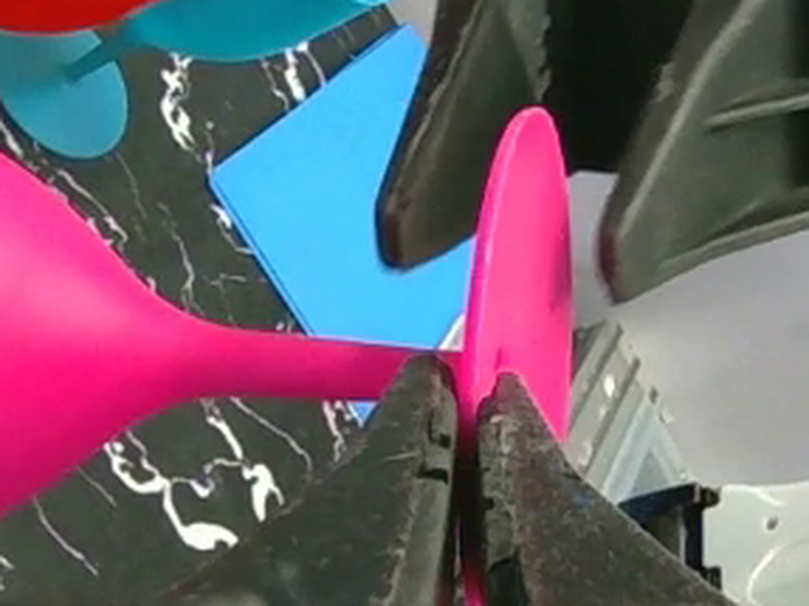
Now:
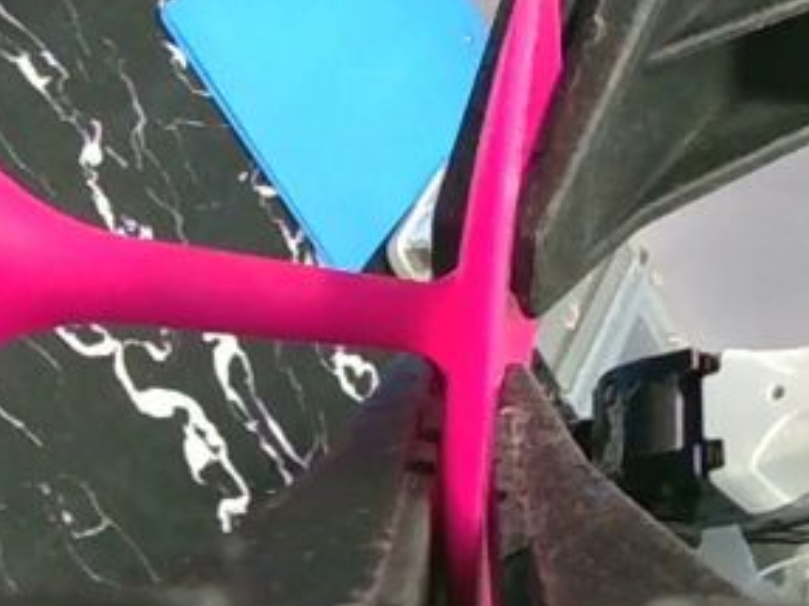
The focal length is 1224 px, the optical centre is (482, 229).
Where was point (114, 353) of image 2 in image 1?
[163, 490]
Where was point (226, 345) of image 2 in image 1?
[263, 482]
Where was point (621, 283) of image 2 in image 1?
[632, 419]
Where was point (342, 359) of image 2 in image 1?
hidden
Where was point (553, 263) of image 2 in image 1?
moved
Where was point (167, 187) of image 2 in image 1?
hidden
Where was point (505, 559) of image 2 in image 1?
on the gripper
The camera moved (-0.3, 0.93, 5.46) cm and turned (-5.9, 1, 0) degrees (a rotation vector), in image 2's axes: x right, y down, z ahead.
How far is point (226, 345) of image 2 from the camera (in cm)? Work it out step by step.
In image 1: (263, 482)
Lens distortion: small
Without the rotation = (263, 482) rotated by (5.9, -1, 0) degrees = (244, 353)
Parallax in x = 244 - 226 = 18 px
Pixels from centre = 244 - 482 = -238 px
Depth = (focal length * move right - pixels from centre * move ahead) / parallax = (1224 * (-0.3) - (-238) * 5.46) / 18 = (-367.2 - (-1299.48)) / 18 = 932.28 / 18 = 51.8 cm
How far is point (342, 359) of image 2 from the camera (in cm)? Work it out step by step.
In image 1: hidden, so can't triangulate
Estimated depth ~ 59.0 cm
